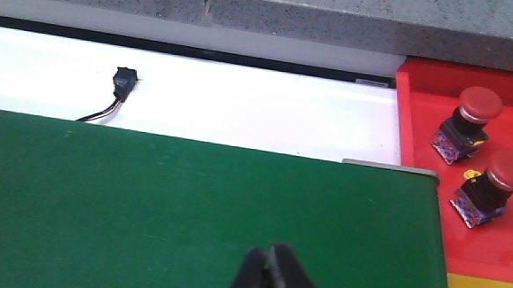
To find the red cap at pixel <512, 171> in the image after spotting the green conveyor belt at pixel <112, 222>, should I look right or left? right
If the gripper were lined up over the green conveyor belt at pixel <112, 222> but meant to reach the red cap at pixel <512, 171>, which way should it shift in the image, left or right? right
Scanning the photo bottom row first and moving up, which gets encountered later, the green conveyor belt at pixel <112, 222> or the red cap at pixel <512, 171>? the red cap
